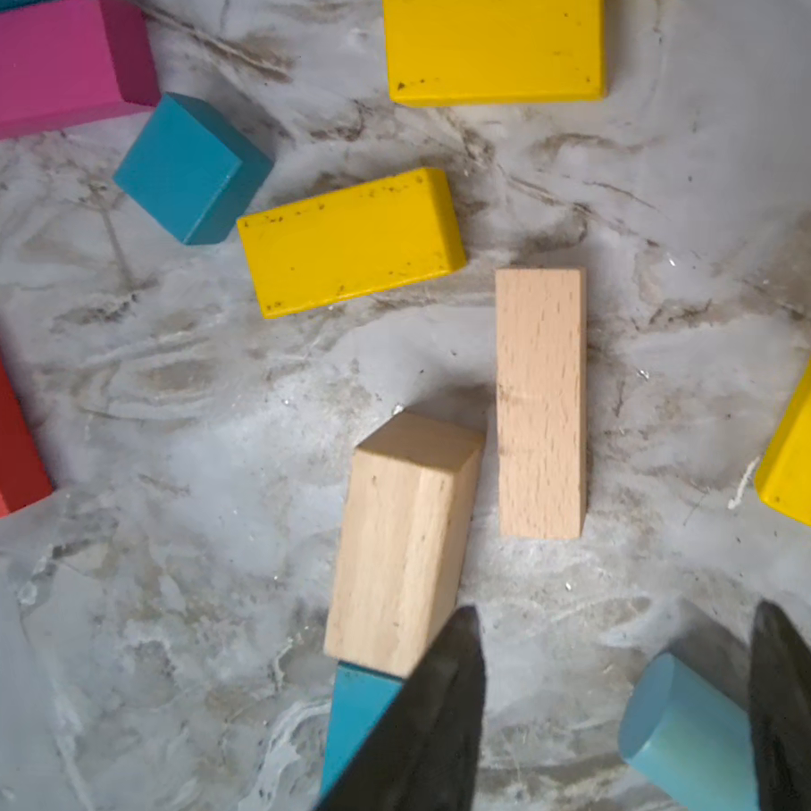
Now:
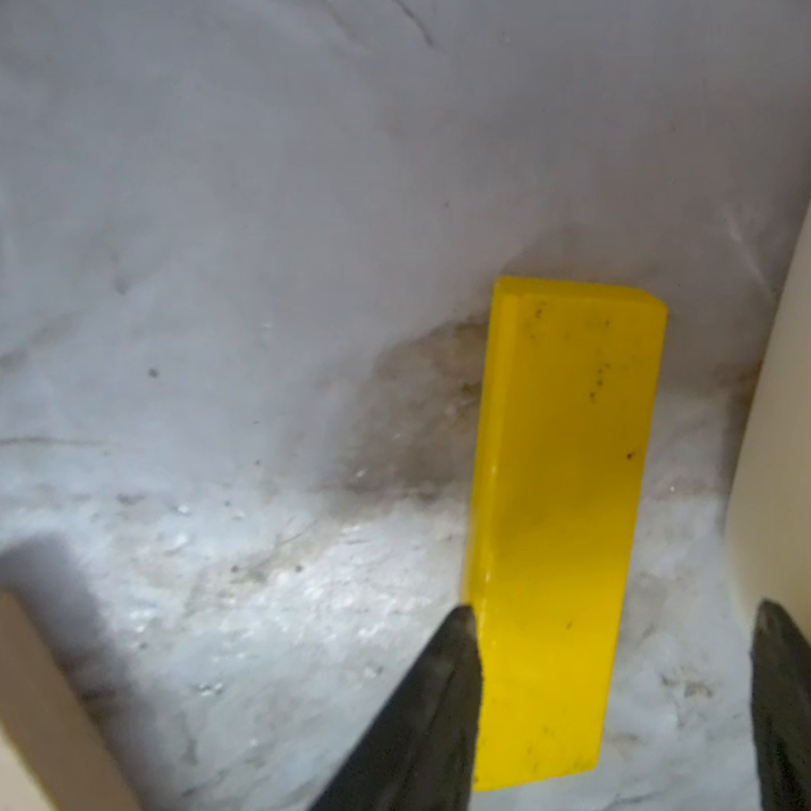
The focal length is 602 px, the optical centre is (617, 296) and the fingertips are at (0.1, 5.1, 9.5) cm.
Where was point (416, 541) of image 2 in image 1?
[780, 341]
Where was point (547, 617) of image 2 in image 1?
out of view
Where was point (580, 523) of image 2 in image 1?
out of view
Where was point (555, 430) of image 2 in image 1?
out of view
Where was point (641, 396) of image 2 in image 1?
out of view
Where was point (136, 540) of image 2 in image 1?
[645, 268]
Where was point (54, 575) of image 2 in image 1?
[605, 269]
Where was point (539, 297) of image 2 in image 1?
out of view
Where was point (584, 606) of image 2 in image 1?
out of view
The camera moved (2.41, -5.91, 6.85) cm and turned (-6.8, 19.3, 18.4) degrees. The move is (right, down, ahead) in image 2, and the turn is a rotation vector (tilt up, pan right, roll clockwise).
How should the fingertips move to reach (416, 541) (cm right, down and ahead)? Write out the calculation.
Match in image 1: (780, 341)
Lens distortion: small
Corrected for the turn = (780, 341) rotated by (6.8, -19.3, -18.4) degrees = (571, 250)
Shift in y = 250 - 541 = -291 px
Pixels from centre = 250 - 296 = -46 px
Depth = (focal length × move down - pixels from centre × move ahead) / shift = (602 × (-5.91) - (-46) × 6.85) / (-291) = (-3557.82 - (-315.1)) / (-291) = -3242.72 / (-291) = 11.1 cm
Right of the camera ≈ -3.7 cm
Down from the camera ≈ 4.2 cm
Offset = (right, down, depth) - fingertips = (-3.7, 4.2, 11.1) - (0.1, 5.1, 9.5) = (-3.8, -0.9, 1.6) cm
Is that point where the fingertips would close? no
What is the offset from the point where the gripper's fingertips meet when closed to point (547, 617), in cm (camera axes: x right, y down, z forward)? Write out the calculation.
Match in image 1: out of view, so can't triangulate
Estimated depth ≈ 11.0 cm
Right of the camera ≈ -1.3 cm
Down from the camera ≈ 5.5 cm
Offset = (right, down, depth) - fingertips = (-1.3, 5.5, 11.0) - (0.1, 5.1, 9.5) = (-1.4, 0.4, 1.5) cm
Is that point where the fingertips would close? maybe
